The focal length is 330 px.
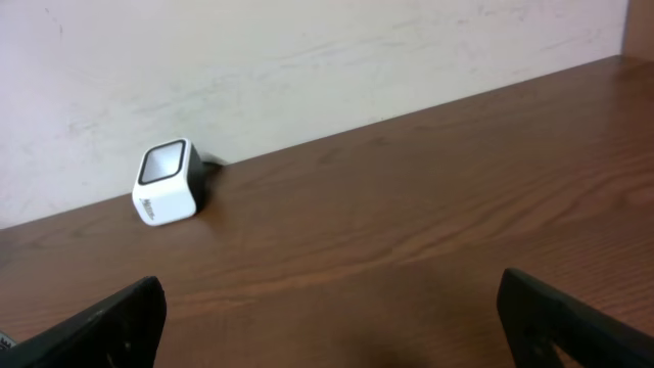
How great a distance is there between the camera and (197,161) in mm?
551

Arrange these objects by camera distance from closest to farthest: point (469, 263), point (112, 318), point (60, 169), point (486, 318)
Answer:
point (112, 318) → point (486, 318) → point (469, 263) → point (60, 169)

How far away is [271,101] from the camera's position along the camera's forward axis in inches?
22.30

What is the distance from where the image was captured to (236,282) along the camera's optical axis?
1.144 ft

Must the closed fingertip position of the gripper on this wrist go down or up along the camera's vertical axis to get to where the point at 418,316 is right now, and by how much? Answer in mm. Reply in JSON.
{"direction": "down", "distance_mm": 70}

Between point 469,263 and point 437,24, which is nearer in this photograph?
point 469,263

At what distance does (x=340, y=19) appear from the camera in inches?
20.11

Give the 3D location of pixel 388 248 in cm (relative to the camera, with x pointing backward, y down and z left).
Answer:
(-32.9, 6.6, -6.4)

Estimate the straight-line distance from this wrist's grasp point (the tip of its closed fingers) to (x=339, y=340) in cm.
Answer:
18.9

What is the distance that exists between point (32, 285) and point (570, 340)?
1.986ft

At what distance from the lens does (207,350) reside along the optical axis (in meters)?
0.287

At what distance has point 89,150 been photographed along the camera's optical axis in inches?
23.30

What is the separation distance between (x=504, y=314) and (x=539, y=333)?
0.043ft

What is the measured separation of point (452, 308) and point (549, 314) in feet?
0.665

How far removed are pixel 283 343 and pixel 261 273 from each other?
0.092 metres

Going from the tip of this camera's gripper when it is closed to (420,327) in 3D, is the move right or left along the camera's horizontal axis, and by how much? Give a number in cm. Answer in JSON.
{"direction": "right", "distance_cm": 7.4}

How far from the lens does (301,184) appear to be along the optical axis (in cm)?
48.3

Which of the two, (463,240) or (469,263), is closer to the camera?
(469,263)

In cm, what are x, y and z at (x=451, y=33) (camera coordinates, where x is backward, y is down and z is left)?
(-53.0, -24.0, -20.4)

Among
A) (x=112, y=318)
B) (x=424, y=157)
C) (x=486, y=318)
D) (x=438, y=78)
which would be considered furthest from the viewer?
(x=438, y=78)

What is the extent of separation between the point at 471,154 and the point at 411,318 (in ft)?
0.825

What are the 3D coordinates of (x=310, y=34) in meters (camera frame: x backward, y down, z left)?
(-0.518, -0.232, 0.022)

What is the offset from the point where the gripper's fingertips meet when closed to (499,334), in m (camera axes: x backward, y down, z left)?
(-0.136, 0.072, -0.123)

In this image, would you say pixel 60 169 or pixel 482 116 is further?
pixel 60 169

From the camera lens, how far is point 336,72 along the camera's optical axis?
54.8 cm

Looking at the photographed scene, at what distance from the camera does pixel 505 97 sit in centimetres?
54.2

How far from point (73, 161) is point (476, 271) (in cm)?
67.9
